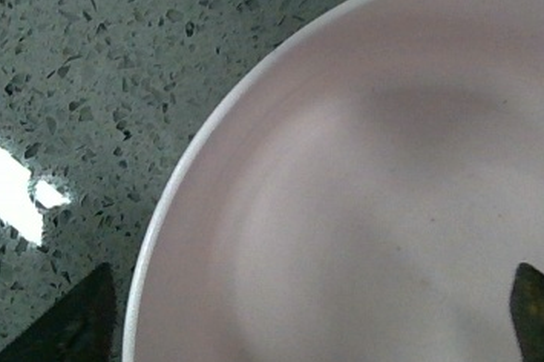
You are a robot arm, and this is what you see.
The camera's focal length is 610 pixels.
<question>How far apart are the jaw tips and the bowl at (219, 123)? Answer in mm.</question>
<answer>32</answer>
